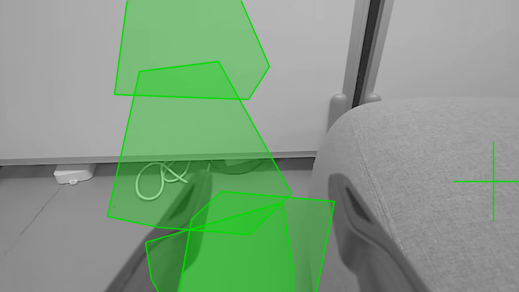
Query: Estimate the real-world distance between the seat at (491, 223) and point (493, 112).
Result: The distance is about 20.3 cm.
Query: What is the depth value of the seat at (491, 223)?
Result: Maybe 20.0 cm.
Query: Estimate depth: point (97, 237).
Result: Estimated at 65.2 cm.
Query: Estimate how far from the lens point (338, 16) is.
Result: Roughly 59.0 cm.
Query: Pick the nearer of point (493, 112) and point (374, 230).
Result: Going with point (374, 230).
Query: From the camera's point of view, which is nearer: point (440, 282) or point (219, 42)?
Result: Going with point (440, 282).
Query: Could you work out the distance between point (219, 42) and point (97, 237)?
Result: The distance is about 50.3 cm.
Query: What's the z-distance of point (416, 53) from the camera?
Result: 62.9 cm.
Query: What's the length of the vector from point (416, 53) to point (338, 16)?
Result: Approximately 19.6 cm.
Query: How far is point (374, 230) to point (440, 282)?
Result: Somewhere around 15.1 cm.
